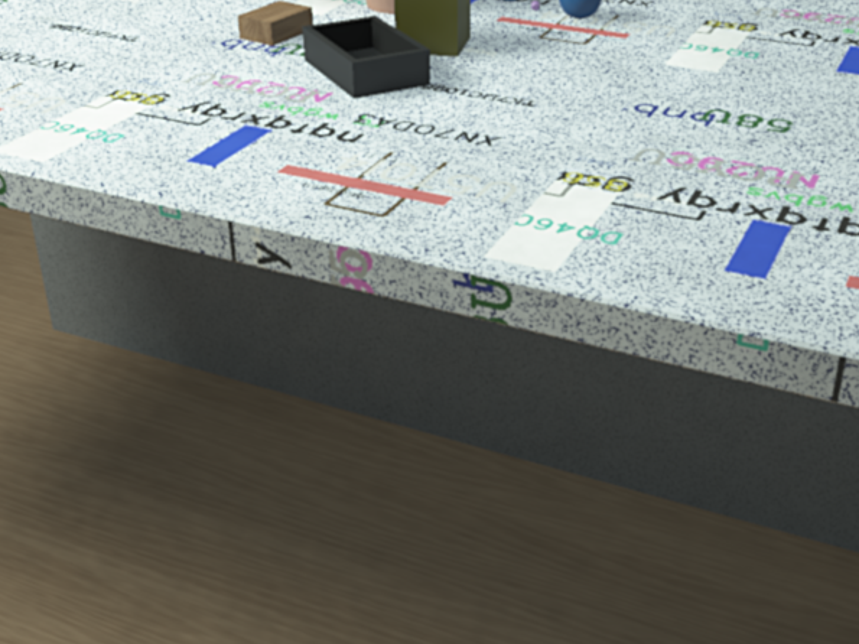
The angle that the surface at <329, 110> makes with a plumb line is 90 deg.
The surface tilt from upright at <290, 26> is 0 deg.
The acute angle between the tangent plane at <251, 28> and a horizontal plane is 90 deg.
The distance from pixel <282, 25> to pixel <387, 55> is 6 in.
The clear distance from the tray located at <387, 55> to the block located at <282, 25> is 2 in.
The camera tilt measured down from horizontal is 31 deg.
